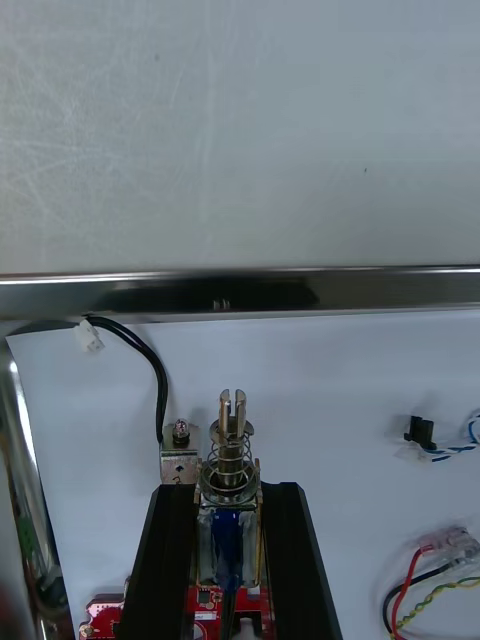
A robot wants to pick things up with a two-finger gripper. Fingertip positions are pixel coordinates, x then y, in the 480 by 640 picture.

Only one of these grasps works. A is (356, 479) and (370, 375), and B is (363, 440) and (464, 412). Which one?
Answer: B

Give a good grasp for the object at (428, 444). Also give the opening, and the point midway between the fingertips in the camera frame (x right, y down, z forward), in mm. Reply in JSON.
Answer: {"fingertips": [[378, 443], [451, 421]], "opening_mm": 31, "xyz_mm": [74, 49, 155]}

